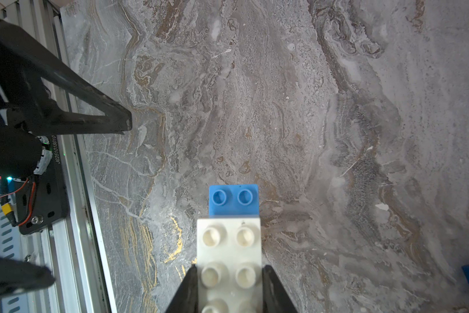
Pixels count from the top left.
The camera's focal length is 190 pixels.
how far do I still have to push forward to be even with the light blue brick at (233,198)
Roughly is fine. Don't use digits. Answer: One inch
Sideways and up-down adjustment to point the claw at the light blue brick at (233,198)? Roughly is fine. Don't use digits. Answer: Right by zero inches and up by one inch
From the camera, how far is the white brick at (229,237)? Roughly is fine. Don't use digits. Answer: Four inches
